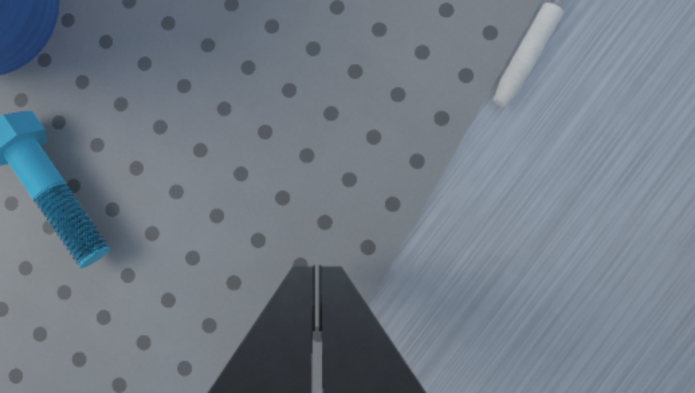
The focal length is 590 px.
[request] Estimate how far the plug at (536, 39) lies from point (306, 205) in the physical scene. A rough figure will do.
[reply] 9 cm.
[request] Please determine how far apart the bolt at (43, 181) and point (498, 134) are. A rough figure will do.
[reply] 15 cm.
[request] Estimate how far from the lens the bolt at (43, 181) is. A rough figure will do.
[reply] 19 cm.
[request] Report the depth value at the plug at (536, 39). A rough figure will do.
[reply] 19 cm.
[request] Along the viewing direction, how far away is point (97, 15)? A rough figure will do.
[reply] 20 cm.
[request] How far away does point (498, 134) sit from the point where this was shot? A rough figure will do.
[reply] 20 cm.
